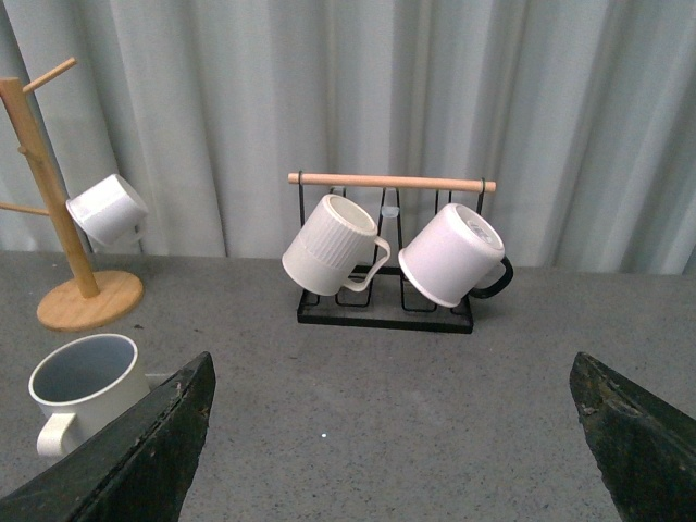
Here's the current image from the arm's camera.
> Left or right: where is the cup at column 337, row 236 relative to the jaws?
left
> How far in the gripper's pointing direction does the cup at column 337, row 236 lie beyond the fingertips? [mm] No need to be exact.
352
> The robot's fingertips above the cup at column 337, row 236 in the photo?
no
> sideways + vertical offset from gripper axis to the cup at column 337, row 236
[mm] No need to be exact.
left by 22 and down by 140
